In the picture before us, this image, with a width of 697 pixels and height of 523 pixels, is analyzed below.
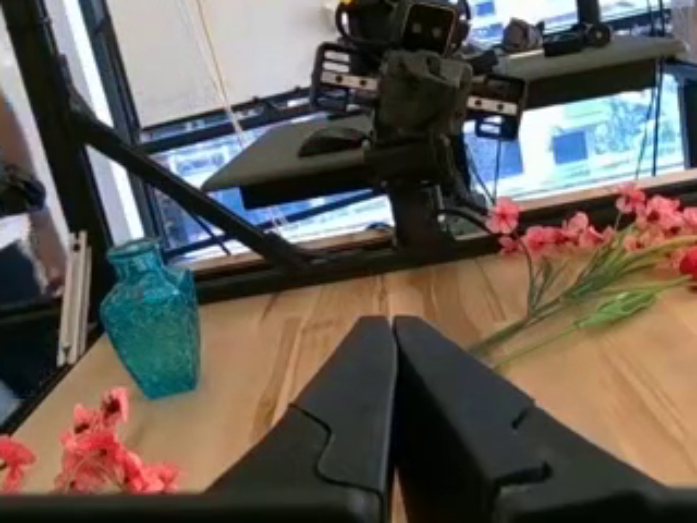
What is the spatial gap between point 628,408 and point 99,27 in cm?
304.7

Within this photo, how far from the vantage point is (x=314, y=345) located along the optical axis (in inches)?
24.99

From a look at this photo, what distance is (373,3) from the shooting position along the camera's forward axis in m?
0.630

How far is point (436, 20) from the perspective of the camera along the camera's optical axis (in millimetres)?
599

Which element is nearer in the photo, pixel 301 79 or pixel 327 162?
pixel 327 162

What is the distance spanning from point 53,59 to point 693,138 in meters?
2.347

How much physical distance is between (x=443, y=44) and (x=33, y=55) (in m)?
0.424

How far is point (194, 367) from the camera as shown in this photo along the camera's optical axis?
0.598 metres

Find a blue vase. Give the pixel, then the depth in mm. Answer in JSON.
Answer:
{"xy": [151, 323], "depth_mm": 569}

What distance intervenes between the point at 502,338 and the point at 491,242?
8.38 inches

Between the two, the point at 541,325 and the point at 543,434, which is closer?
the point at 543,434

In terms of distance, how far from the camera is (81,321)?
74.0cm

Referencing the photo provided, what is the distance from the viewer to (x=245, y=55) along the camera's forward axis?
3.168m

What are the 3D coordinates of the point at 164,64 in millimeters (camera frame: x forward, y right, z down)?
(3076, -818, -875)

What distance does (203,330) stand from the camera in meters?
0.724

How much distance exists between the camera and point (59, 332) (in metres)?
0.786

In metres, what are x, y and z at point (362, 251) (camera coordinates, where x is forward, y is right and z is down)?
(0.799, 0.015, -0.012)

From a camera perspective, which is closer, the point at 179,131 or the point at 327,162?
the point at 327,162
